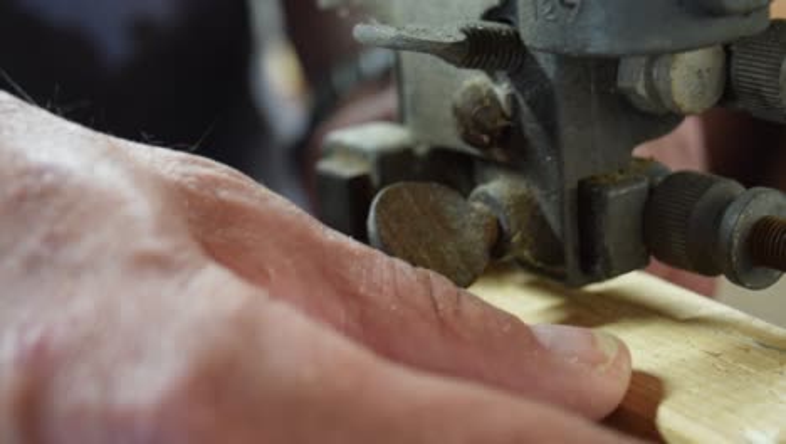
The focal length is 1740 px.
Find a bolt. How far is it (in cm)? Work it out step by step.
Pixel: (452, 42)
Opposite edges: (355, 32), (524, 51)
Size in pixels = √((524 − 355)² + (51 − 32)²) = 170 px
Real size ≈ 2.9 cm
Depth = focal length × real size / size in pixels = 1740 × 2.9 / 170 = 29.7 cm
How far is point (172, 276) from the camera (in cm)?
24.0
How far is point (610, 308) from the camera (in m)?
0.312
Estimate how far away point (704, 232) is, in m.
0.302
